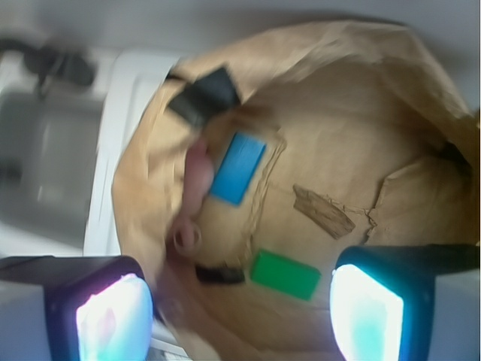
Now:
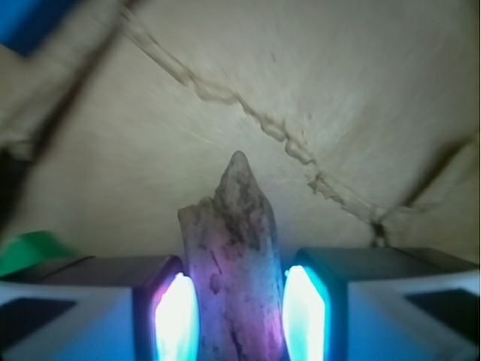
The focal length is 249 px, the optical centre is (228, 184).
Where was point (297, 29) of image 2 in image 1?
[321, 165]
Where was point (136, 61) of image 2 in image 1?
[275, 193]
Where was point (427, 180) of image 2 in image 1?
[380, 195]
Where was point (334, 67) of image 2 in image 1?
[337, 172]
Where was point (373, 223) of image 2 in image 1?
[366, 214]
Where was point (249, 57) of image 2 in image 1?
[310, 179]
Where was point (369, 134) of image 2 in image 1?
[355, 188]
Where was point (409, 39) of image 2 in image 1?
[359, 152]
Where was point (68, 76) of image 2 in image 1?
[257, 206]
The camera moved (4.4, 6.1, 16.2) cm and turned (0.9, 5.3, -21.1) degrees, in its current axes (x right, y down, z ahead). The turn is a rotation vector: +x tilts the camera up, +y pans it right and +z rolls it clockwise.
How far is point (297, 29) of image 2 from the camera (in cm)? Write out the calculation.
In image 1: (321, 165)
Lens distortion: too large to triangulate
Estimated depth: about 7.2 cm
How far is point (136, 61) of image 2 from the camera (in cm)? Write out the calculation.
In image 1: (275, 193)
Lens distortion: small
With the camera's turn undone = (275, 193) rotated by (-0.9, -5.3, 21.1) degrees = (245, 209)
Parallax in y = 209 - 61 = 148 px
Pixels from centre = 209 - 184 = 25 px
Depth = (focal length * move down - pixels from centre * move ahead) / parallax = (249 * 6.1 - 25 * 16.2) / 148 = (1518.9 - 405) / 148 = 1113.9 / 148 = 7.5 cm
